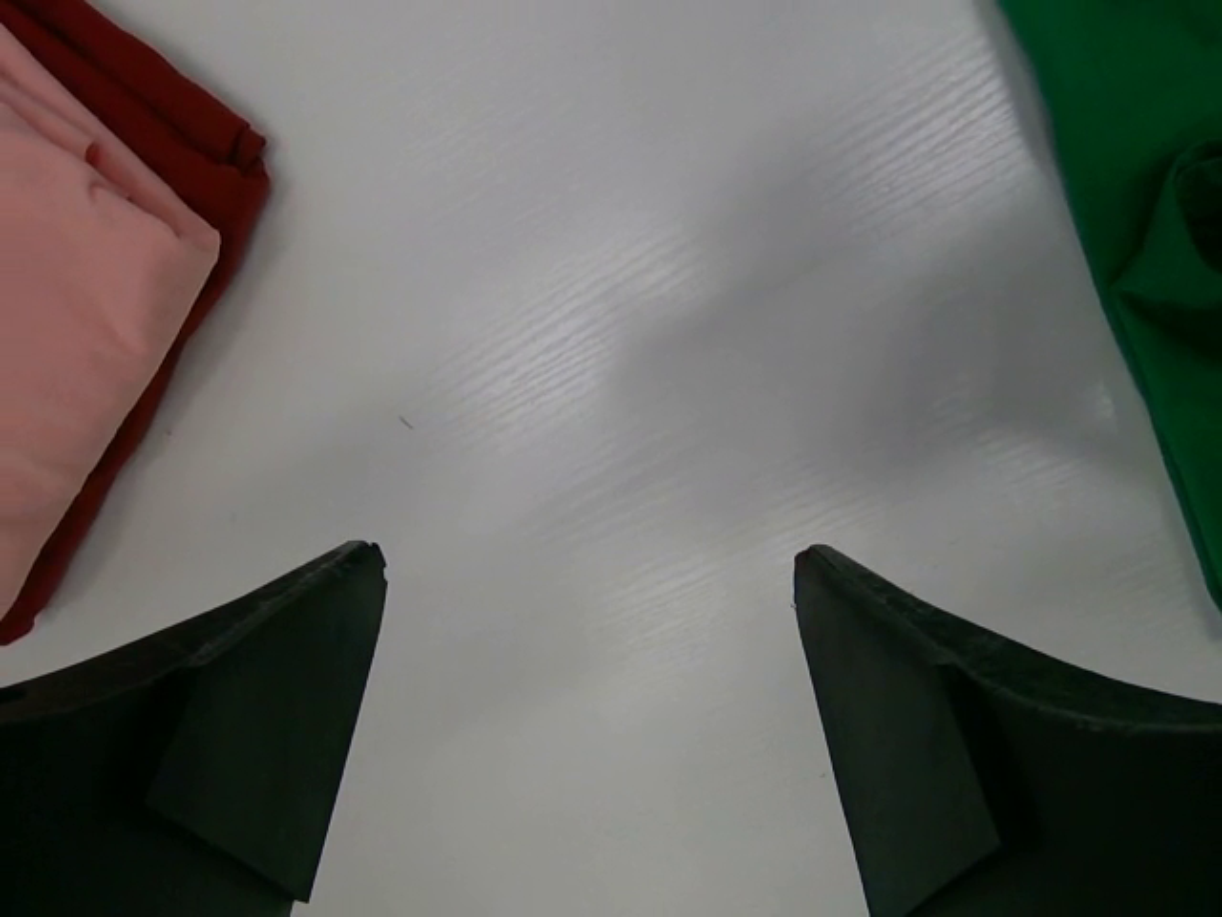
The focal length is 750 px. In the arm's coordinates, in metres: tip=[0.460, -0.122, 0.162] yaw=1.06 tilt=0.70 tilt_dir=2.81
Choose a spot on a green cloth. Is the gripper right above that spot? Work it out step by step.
Green cloth: at (1127, 67)
Where the gripper would land: (657, 435)
Gap right in the picture ≈ 0.146 m
Gap up in the picture ≈ 0.120 m
Picture right, in the arm's axes = (cos(yaw), sin(yaw)) = (cos(1.06), sin(1.06)) = (0.489, 0.872)
Picture up, in the arm's axes = (-sin(yaw), cos(yaw)) = (-0.872, 0.489)
Move = gap right × picture right + gap up × picture up = 0.146 × (0.489, 0.872) + 0.120 × (-0.872, 0.489) = (-0.033, 0.186) m
New position = tip + move = (0.460, -0.122) + (-0.033, 0.186) = (0.427, 0.064) m
Length of the move = √((-0.033)² + 0.186²) = 0.189 m
Lined up (within 0.02 m)? 0.189 ≥ 0.02, so no
